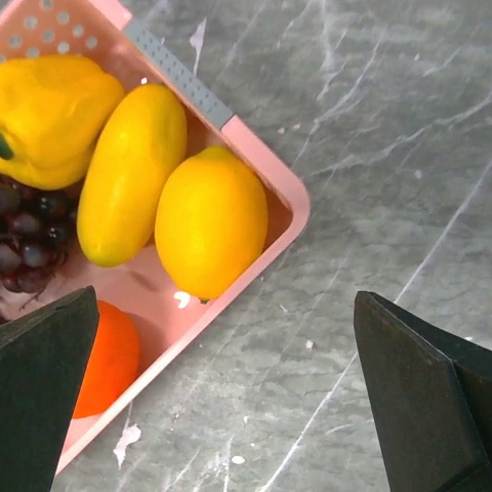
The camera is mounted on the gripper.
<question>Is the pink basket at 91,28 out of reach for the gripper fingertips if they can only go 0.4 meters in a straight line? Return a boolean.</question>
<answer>False</answer>
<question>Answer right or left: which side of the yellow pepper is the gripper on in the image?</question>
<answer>right</answer>
